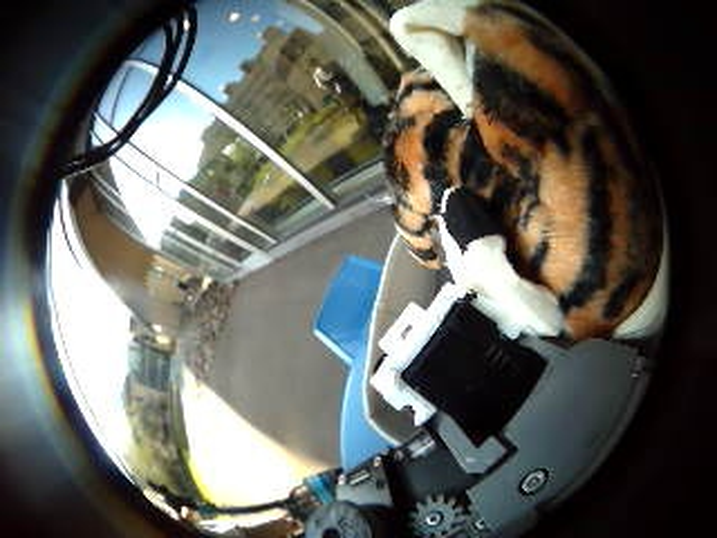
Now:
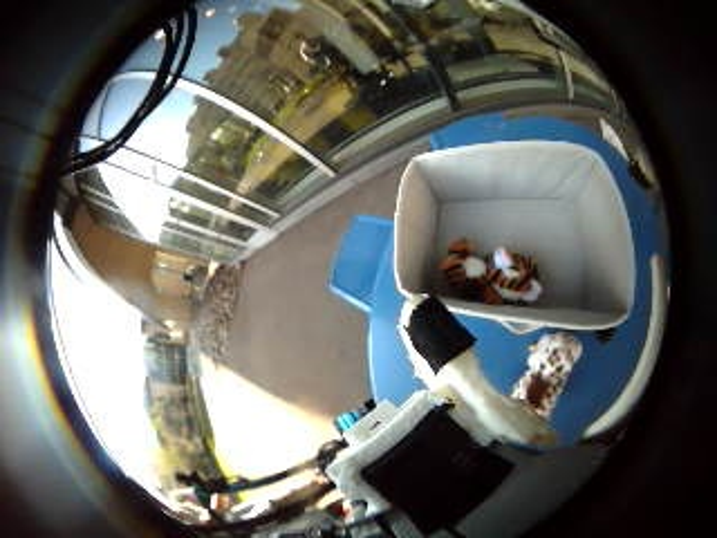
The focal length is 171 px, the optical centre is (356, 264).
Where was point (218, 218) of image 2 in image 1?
[216, 236]
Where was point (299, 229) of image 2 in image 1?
[293, 258]
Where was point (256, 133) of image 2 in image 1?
[259, 156]
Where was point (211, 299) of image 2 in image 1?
[201, 313]
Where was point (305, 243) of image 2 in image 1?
[299, 273]
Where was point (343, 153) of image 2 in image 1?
[344, 186]
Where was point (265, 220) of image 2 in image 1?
[261, 244]
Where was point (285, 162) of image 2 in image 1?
[289, 187]
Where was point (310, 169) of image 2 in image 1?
[310, 198]
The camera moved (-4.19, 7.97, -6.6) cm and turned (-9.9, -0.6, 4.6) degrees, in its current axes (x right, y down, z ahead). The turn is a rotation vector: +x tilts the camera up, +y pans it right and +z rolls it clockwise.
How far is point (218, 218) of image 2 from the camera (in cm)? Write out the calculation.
In image 1: (216, 236)
Lens distortion: too large to triangulate
Depth by eye ≈ 220.1 cm
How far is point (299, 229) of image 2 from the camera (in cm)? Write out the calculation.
In image 1: (293, 258)
Lens distortion: small
Without the rotation = (293, 258) rotated by (9.9, 0.6, -4.6) degrees = (292, 233)
Disparity in x = 292 - 299 = -7 px, too small to triangulate
Depth by eye ≈ 224.4 cm
